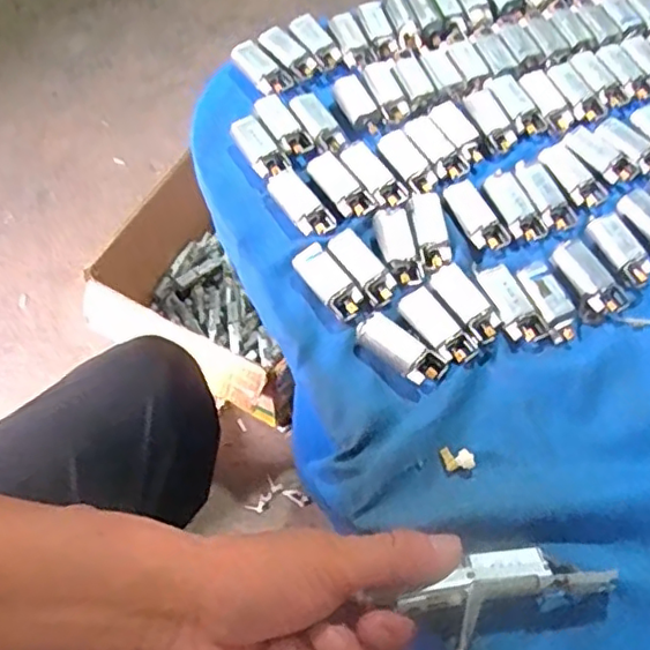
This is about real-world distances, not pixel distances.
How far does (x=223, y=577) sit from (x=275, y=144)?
25.6 centimetres

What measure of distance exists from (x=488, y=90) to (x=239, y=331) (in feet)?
2.158

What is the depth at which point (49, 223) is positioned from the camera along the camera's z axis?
3.886 ft

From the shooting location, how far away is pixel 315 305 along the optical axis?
1.238 ft

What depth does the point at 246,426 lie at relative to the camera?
1002 millimetres

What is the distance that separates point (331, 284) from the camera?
0.367 m

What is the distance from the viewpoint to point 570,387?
1.162 feet

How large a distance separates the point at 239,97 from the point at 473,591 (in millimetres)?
316

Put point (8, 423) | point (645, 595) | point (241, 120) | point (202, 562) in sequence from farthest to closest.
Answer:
point (8, 423) → point (241, 120) → point (645, 595) → point (202, 562)

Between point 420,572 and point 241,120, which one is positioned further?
point 241,120

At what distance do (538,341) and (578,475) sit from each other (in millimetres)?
72

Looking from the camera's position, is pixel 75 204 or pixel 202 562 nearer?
pixel 202 562

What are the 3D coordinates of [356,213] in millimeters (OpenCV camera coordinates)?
(18, -65, 395)

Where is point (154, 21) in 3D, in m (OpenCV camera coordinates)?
(-0.357, -0.635, 1.430)

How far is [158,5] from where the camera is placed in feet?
4.750

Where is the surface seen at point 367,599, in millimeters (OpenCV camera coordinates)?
(19, 120, 293)

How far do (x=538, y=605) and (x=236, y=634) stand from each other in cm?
13.7

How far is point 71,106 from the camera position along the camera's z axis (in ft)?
4.349

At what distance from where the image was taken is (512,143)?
0.424 metres

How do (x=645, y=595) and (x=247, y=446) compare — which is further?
(x=247, y=446)

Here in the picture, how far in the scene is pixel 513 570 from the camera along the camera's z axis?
29.4 centimetres

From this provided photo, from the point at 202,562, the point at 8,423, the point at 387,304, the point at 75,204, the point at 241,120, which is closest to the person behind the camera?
the point at 202,562

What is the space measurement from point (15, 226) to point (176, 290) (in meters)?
0.331
